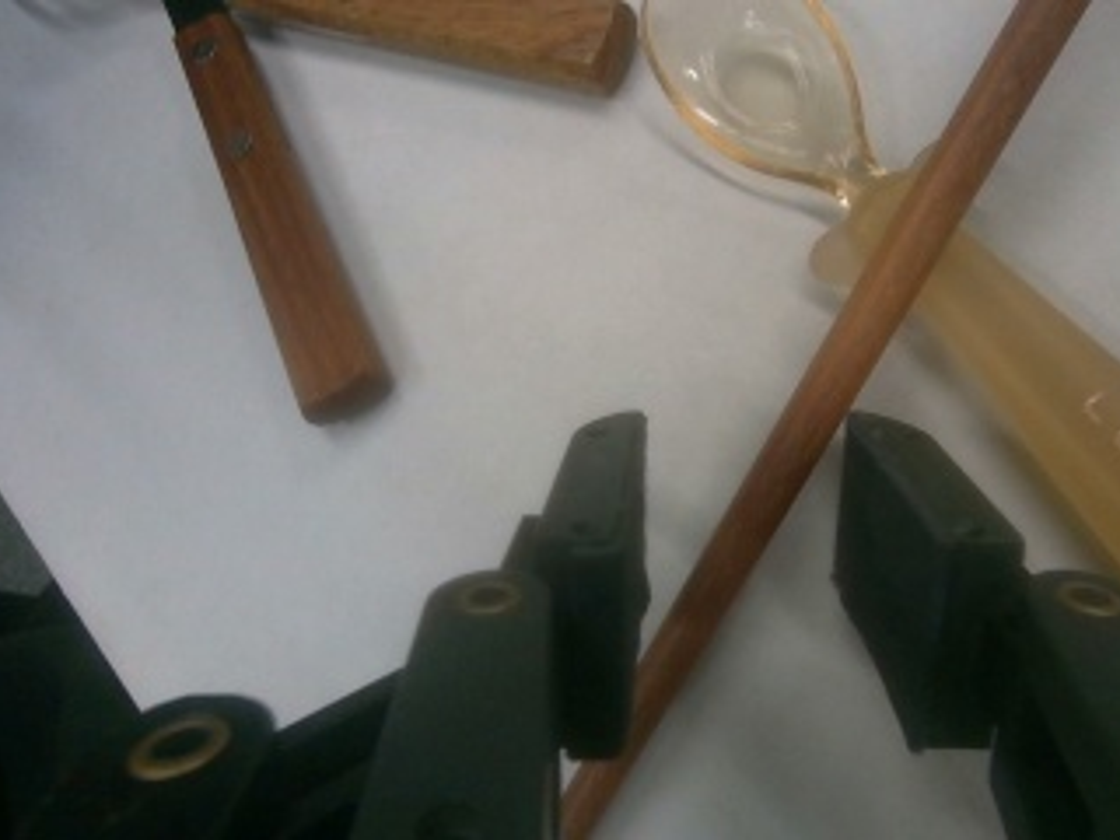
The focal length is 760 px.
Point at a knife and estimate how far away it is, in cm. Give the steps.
Location: (323, 334)
Edges: (237, 215), (307, 191)
Size in the image = sqrt((307 - 237)^2 + (215 - 191)^2) = 74 px
Actual size ≈ 1.4 cm
Distance from the camera = focal length * actual size / size in the image = 760 * 1.4 / 74 = 14.4 cm
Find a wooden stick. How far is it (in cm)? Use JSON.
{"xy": [915, 218], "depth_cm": 9.9}
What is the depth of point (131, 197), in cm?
17.4
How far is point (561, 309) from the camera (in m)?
0.133
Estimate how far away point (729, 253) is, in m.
0.126
